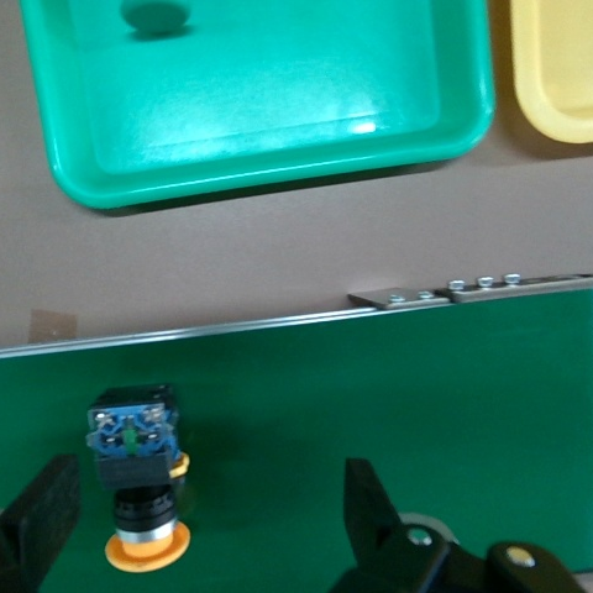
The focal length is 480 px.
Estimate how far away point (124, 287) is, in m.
0.297
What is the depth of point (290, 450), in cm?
23.7
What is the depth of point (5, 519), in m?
0.114
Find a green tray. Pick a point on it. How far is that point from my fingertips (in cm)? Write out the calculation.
Where the fingertips would meet: at (216, 472), depth ≈ 16.4 cm
Green tray: at (271, 92), depth ≈ 28.6 cm
Ahead = object depth − fingertip depth = 28.6 − 16.4 = 12.2 cm
Right of the fingertips ≈ 2.5 cm
Down from the fingertips ≈ -18.4 cm
Distance = √(ahead² + right² + down²) = √(12.2² + 2.5² + (-18.4)²) = 22.2 cm
